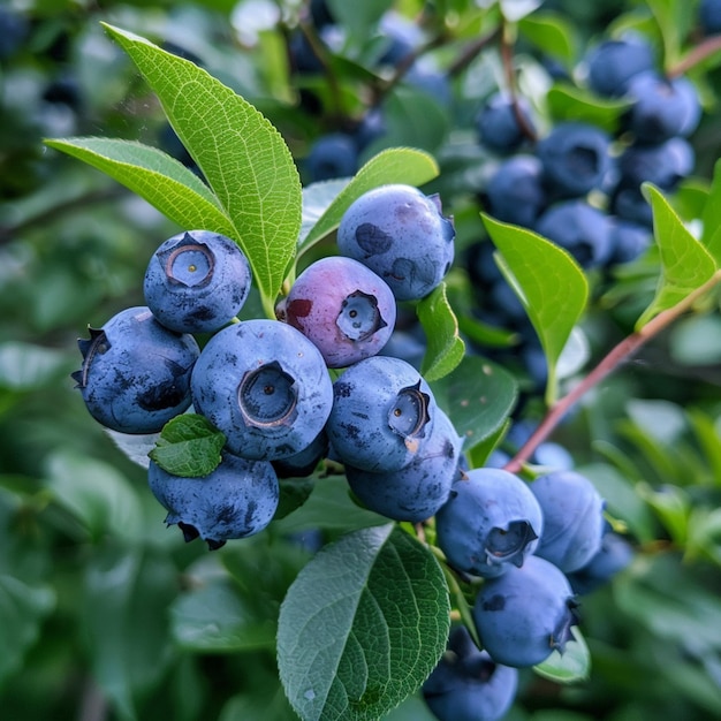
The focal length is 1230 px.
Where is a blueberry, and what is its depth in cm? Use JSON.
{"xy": [263, 388], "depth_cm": 13.5}
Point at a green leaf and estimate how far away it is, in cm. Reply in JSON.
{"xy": [230, 157], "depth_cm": 14.5}
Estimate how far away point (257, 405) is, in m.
0.13
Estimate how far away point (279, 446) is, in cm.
13.5
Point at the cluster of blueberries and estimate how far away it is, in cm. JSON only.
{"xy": [281, 367], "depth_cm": 13.2}
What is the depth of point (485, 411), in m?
0.18
